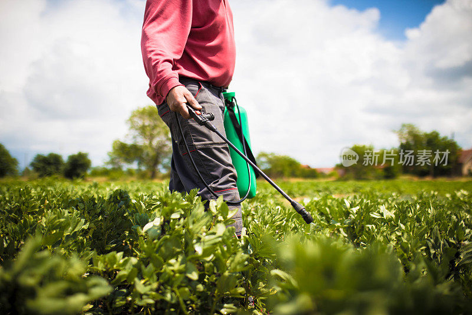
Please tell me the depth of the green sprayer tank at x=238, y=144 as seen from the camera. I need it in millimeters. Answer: about 1488 millimeters
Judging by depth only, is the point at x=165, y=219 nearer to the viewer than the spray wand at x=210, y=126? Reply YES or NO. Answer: YES
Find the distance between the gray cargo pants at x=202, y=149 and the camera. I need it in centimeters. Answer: about 125 centimeters
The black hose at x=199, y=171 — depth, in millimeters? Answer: about 1272 millimeters
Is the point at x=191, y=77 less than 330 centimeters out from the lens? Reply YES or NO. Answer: YES
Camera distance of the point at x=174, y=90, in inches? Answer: about 46 inches
